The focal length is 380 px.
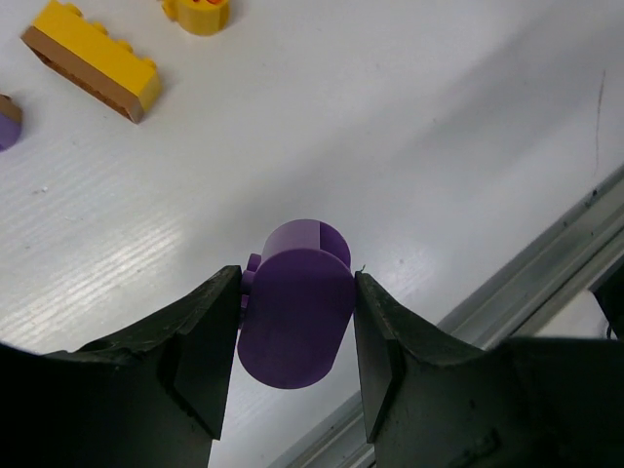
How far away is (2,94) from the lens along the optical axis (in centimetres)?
22.6

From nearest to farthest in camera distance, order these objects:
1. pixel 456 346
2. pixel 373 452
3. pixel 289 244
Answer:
pixel 456 346 → pixel 373 452 → pixel 289 244

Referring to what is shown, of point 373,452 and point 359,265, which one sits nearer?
point 373,452

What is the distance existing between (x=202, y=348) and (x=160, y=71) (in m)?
0.218

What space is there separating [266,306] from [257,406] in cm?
16.0

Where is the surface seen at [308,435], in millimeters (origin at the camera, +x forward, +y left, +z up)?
(280, 3, -145)

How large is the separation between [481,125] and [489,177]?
4.5cm

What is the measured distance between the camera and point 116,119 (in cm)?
24.3

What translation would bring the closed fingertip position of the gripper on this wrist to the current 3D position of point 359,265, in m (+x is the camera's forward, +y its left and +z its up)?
(0.140, -0.042, -0.005)

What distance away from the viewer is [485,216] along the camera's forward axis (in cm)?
32.1

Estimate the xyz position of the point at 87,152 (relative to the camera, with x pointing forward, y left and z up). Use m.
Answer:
(0.239, 0.141, 0.053)

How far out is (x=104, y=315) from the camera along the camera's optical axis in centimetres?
24.1

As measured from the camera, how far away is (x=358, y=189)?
28.9cm

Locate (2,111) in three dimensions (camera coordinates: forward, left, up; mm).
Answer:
(207, 169, 69)

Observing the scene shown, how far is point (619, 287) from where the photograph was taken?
0.349 metres

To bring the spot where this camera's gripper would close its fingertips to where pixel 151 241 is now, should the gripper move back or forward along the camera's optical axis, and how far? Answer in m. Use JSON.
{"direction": "forward", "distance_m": 0.100}

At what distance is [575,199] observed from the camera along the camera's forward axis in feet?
1.145

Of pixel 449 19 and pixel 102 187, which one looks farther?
pixel 449 19

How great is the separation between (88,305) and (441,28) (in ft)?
1.092

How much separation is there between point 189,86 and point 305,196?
0.108 m

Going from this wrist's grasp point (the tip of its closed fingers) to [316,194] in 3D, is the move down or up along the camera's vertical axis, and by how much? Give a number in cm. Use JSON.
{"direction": "up", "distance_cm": 4.8}

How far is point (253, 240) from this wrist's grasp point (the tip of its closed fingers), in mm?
124

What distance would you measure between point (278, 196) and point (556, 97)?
27.2 cm

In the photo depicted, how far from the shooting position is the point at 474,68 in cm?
31.8

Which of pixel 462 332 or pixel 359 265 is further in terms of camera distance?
pixel 462 332

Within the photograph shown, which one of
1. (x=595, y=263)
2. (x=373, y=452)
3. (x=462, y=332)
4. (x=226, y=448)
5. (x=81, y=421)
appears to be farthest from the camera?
(x=595, y=263)

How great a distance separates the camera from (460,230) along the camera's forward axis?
0.314m
